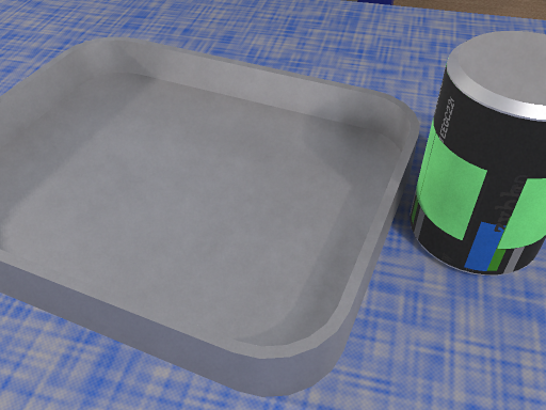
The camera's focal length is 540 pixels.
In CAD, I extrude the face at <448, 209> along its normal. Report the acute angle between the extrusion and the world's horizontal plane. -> 0 deg
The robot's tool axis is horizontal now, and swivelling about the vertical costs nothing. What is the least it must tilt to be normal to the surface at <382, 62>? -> 90 deg
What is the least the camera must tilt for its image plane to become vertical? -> 44 deg
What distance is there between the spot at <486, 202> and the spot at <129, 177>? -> 21.6cm
